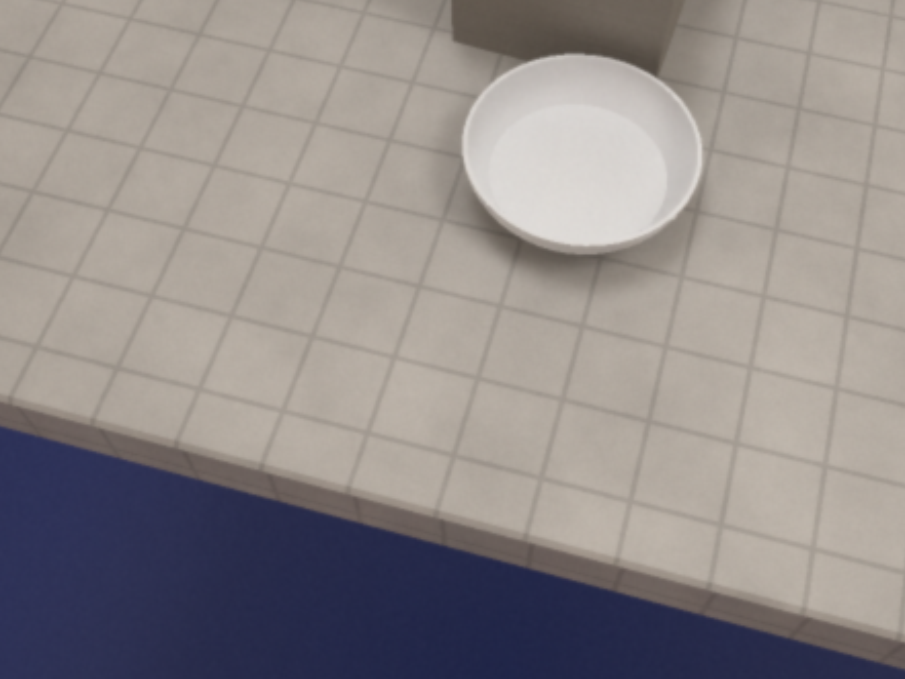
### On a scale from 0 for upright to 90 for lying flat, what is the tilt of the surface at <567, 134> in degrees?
Approx. 90°.

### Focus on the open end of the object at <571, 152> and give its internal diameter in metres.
Approx. 0.086 metres.

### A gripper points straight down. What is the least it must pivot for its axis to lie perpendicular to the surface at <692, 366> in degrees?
Approx. 0°.

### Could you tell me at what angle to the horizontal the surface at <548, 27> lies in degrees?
Approx. 90°.

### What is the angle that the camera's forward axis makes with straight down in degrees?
Approx. 29°.

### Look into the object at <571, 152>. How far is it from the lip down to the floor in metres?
Approx. 0.017 metres.

